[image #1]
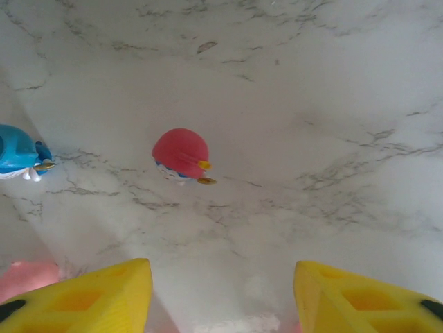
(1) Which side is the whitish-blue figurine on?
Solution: left
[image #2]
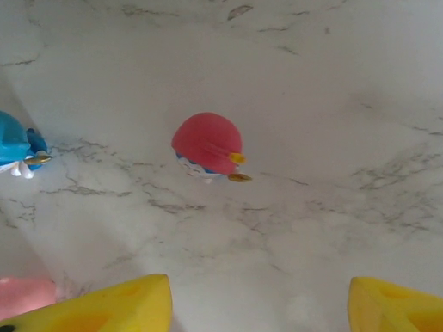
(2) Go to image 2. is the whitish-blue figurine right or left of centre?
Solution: left
